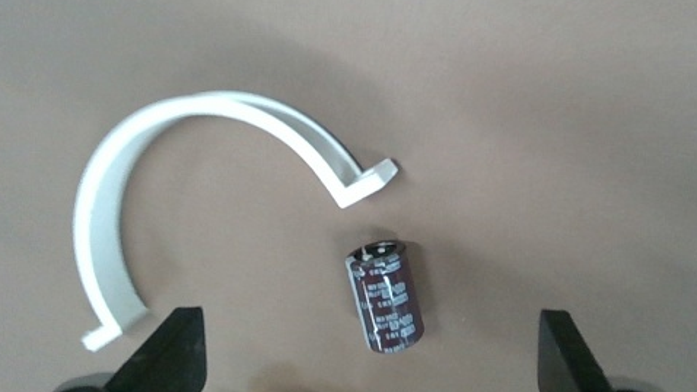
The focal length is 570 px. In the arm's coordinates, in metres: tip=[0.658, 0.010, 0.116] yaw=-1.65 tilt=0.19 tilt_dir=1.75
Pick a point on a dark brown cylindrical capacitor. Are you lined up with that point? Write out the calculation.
Dark brown cylindrical capacitor: at (378, 267)
Going straight down, the gripper lands at: (429, 219)
Error right in the image: about -0.021 m
Error up in the image: about -0.017 m
Image right, in the arm's axes = (cos(yaw), sin(yaw)) = (cos(-1.65), sin(-1.65)) = (-0.079, -0.997)
Image up, in the arm's axes = (-sin(yaw), cos(yaw)) = (0.997, -0.079)
Move = error right * image right + error up * image up = -0.021 * (-0.079, -0.997) + (-0.017) * (0.997, -0.079) = (-0.015, 0.022) m
Goal = tip + move = (0.658, 0.010) + (-0.015, 0.022) = (0.643, 0.032) m
Distance to move = sqrt((-0.015)^2 + 0.022^2) = 0.027 m
Lined up (within 0.02 m)? 0.027 >= 0.02, so no
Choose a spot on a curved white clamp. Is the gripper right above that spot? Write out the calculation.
Curved white clamp: at (118, 306)
Going straight down, the gripper lands at: (429, 219)
Error right in the image: about -0.170 m
Error up in the image: about -0.053 m
Image right, in the arm's axes = (cos(yaw), sin(yaw)) = (cos(-1.65), sin(-1.65)) = (-0.079, -0.997)
Image up, in the arm's axes = (-sin(yaw), cos(yaw)) = (0.997, -0.079)
Move = error right * image right + error up * image up = -0.170 * (-0.079, -0.997) + (-0.053) * (0.997, -0.079) = (-0.039, 0.174) m
Goal = tip + move = (0.658, 0.010) + (-0.039, 0.174) = (0.619, 0.184) m
Distance to move = sqrt((-0.039)^2 + 0.174^2) = 0.178 m
Lined up (within 0.02 m)? 0.178 >= 0.02, so no
